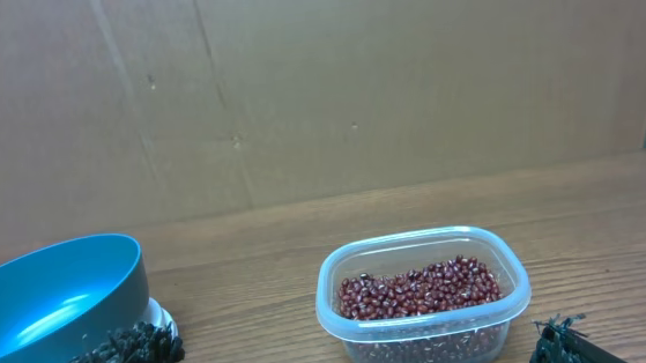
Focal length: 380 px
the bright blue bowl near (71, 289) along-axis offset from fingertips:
233 mm
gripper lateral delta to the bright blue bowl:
290 mm left
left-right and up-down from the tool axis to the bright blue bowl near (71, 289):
290 mm left, 161 mm down
